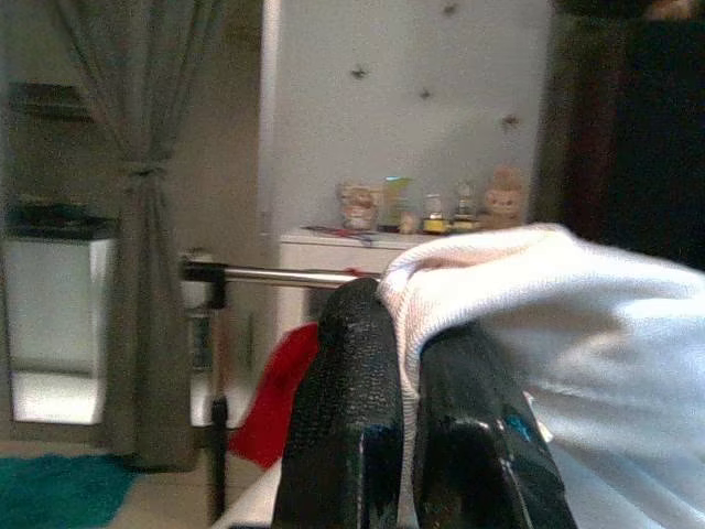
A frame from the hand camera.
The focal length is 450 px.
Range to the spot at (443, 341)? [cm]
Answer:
Approximately 6.8 cm.
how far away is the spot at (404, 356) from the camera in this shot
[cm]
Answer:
About 7.0 cm from the camera.
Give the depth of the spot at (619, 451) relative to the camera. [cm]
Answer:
The camera is 8.0 cm from the spot at (619, 451).
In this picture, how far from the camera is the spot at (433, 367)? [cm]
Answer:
It's roughly 6.5 cm from the lens.
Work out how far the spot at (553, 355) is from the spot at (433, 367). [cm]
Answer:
They're about 2.7 cm apart.
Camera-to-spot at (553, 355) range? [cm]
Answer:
Its depth is about 7.8 cm.
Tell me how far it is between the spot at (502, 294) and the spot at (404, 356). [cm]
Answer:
That's roughly 1.9 cm.
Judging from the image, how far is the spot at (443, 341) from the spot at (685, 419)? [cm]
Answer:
Best guess: 4.5 cm.
